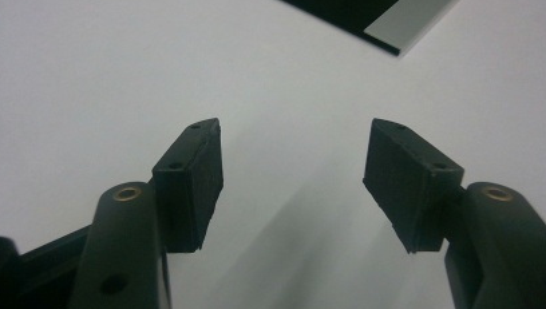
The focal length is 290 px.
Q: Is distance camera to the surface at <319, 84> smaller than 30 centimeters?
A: yes
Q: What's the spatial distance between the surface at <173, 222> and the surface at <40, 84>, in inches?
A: 7.0 inches
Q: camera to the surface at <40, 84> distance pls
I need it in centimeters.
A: 19.0 centimeters
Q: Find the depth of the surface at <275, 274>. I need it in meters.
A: 0.122 meters
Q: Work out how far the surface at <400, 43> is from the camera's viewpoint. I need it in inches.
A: 7.8 inches
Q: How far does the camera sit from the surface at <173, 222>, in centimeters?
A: 7.9 centimeters
